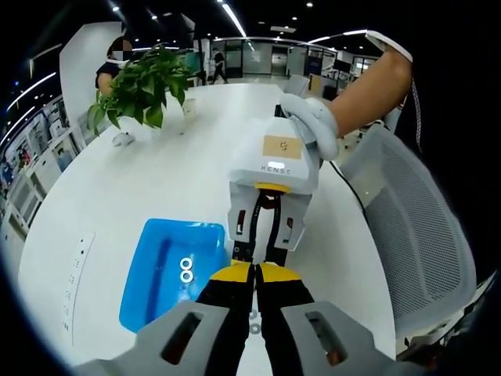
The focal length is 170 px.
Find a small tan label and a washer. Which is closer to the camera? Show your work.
Small tan label: at (280, 146), depth ≈ 10.7 cm
Washer: at (186, 260), depth ≈ 21.6 cm
Depths: 10.7 < 21.6
Closer to the camera: small tan label
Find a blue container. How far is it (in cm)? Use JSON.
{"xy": [155, 287], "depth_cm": 17.6}
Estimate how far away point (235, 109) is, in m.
0.724
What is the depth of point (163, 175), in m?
0.362
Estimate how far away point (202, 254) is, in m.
0.227
